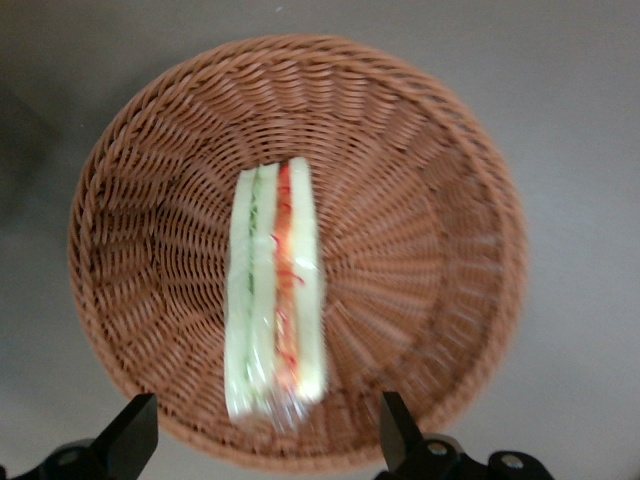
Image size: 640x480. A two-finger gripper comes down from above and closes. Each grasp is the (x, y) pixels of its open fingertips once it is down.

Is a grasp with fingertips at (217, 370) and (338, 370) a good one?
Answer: Yes

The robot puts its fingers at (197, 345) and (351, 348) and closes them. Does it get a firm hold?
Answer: Yes

